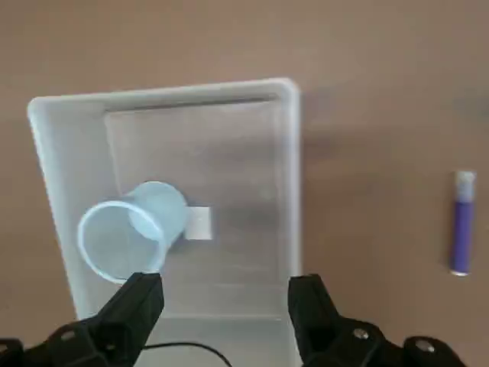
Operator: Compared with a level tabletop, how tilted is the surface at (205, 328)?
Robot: 76 degrees.
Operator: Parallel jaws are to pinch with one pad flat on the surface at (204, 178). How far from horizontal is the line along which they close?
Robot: 90 degrees.
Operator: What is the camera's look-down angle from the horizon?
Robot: 75 degrees.
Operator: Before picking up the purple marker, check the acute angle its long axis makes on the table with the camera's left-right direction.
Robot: 84 degrees.
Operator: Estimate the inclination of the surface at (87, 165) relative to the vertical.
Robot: 5 degrees.
